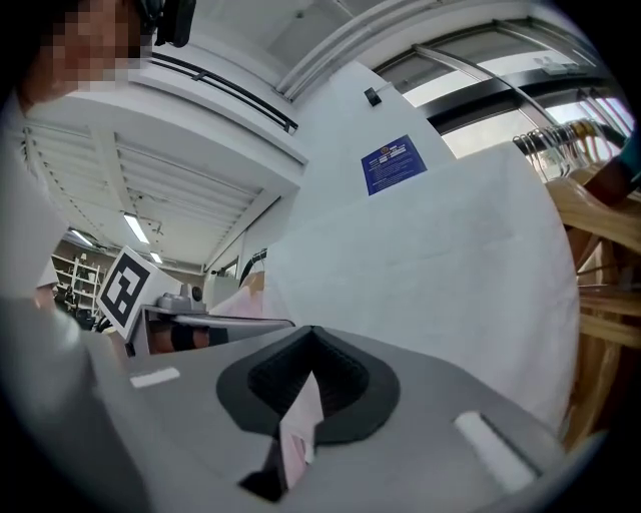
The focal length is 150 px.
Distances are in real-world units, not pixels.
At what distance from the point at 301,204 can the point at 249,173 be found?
518 mm

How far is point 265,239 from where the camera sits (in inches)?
61.03

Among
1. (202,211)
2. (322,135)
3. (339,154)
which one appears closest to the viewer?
(339,154)

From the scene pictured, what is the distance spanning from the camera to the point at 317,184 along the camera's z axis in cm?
108.1

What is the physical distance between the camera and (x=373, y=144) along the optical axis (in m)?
0.768

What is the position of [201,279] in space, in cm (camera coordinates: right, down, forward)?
(-491.8, 108.0, 535.8)

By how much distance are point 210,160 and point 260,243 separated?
0.951 meters

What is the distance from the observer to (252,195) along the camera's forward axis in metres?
1.744

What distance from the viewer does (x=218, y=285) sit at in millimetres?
1087

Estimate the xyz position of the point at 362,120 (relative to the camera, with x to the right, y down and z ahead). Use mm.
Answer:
(311, -970, 877)

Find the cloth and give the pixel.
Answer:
(431, 262)

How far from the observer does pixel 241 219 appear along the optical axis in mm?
2123

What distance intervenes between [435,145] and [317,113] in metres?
1.604

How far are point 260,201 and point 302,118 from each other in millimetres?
1394

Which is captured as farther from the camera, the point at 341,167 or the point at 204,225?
the point at 204,225

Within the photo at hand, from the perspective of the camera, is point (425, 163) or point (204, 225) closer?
point (425, 163)

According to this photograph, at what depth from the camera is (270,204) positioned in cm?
163.8

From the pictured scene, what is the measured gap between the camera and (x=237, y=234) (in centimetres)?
223.0
